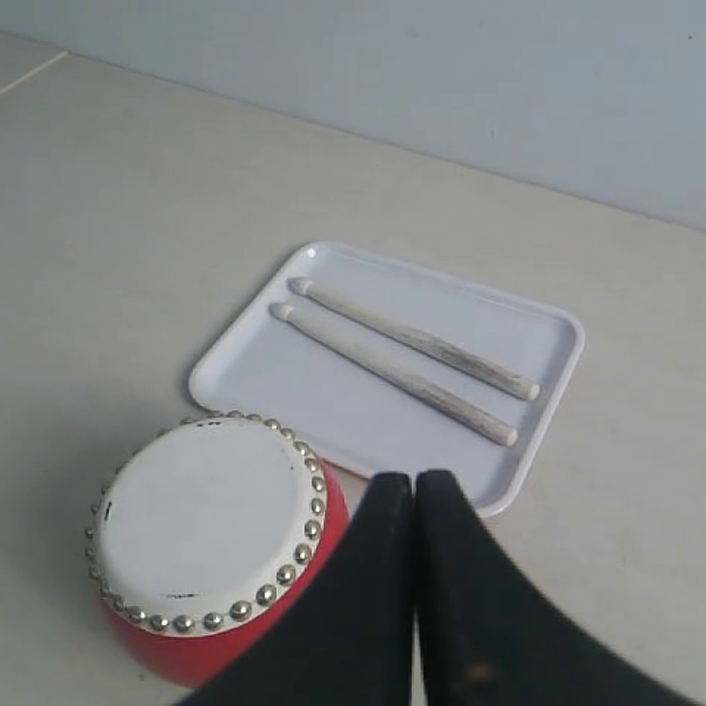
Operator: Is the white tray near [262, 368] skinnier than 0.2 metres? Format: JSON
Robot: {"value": false}
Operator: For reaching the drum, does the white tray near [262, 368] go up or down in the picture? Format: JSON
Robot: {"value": "down"}
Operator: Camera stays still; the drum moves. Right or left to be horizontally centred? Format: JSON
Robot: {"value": "right"}
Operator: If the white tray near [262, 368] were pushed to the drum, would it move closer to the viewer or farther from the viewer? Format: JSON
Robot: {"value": "closer"}
